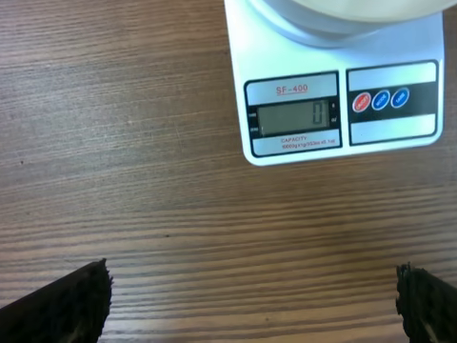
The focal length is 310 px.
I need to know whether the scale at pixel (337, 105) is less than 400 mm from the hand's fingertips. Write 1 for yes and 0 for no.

1

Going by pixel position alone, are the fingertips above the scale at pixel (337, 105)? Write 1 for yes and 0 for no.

0

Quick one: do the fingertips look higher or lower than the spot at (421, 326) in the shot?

higher

